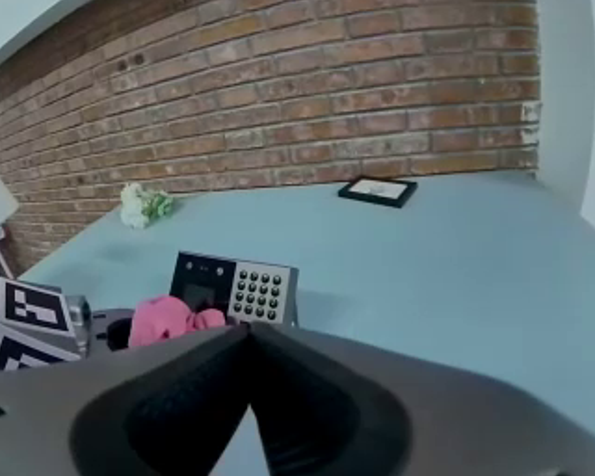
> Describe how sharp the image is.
The image is rather soft and low in resolution, with little fine detail.
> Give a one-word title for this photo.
Tabletop
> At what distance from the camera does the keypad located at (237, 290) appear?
Relative to the camera, the keypad located at (237, 290) sits at a depth of 30.0 cm.
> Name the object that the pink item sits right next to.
A device with round buttons
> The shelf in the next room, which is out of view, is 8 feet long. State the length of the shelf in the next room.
The shelf in the next room is 8 feet long.
